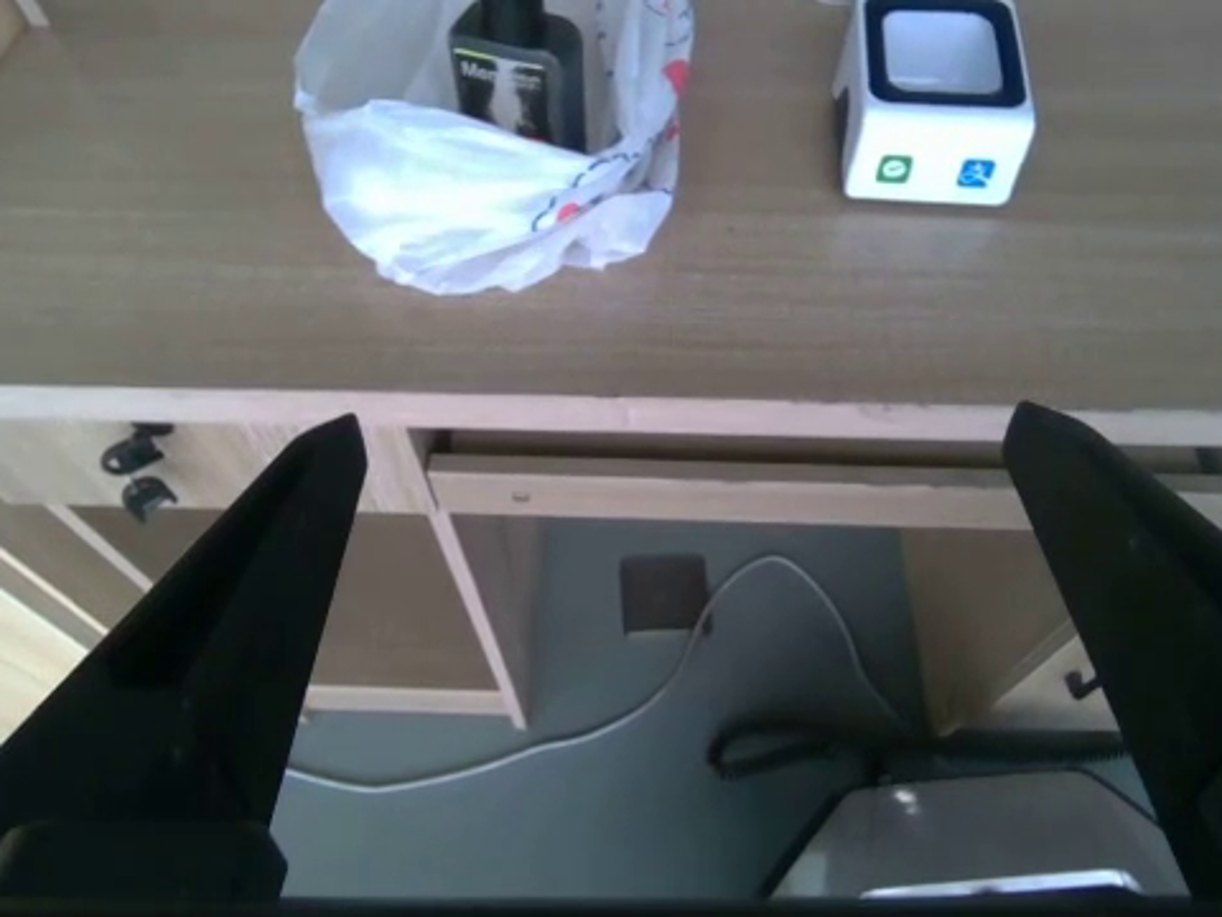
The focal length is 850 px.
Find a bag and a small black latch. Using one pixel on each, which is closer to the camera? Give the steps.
Bag: at (469, 205), depth: about 40.6 cm
Small black latch: at (148, 495), depth: about 47.5 cm
Comparison: 40.6 < 47.5
Closer to the camera: bag
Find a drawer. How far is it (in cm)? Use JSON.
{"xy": [29, 457], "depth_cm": 49.4}
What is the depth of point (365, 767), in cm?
100.1
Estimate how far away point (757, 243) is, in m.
0.470
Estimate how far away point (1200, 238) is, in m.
0.473
